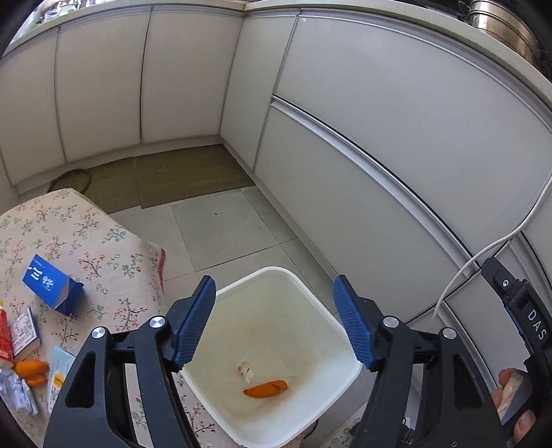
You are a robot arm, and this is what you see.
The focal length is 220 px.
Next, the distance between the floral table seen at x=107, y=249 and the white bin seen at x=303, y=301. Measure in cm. 34.0 cm
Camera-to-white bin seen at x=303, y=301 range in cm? 33.2 cm
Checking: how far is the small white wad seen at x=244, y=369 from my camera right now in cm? 41.2 cm
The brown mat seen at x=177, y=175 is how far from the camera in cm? 84.7 cm
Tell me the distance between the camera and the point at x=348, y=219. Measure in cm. 51.5 cm
